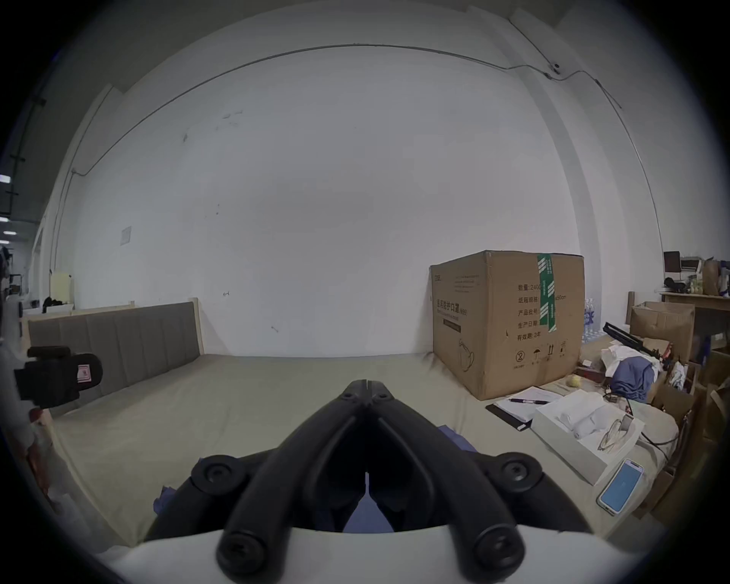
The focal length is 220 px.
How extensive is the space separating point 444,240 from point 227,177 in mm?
1506

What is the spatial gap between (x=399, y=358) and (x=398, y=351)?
0.09m

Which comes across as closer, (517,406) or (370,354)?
(517,406)

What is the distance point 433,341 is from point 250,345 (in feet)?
3.64

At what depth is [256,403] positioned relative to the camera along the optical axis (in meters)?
0.63

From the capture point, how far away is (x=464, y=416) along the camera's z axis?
0.53 metres

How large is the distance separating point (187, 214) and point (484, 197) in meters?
2.08

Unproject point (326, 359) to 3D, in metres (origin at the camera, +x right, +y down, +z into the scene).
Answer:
(-0.213, 0.371, 1.140)

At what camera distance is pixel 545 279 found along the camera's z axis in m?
0.58

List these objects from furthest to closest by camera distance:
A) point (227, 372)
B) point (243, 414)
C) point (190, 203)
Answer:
point (190, 203)
point (227, 372)
point (243, 414)

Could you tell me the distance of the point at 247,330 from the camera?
1200 millimetres

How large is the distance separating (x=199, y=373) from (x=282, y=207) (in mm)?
1044

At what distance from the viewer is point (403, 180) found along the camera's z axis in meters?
1.19

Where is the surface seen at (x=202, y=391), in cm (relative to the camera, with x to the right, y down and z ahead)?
(-66.2, 40.6, 65.8)

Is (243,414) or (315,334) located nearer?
(243,414)

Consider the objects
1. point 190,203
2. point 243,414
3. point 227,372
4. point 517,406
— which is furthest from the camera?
point 190,203

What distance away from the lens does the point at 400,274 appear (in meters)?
1.20

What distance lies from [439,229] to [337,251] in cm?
61.2

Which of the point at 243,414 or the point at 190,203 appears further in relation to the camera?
the point at 190,203

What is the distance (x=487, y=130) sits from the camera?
3.828 ft

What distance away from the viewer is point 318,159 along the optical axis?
117.9cm

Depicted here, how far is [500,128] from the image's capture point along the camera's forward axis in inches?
45.89

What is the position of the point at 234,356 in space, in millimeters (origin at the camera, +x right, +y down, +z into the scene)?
(-830, 406, 1180)
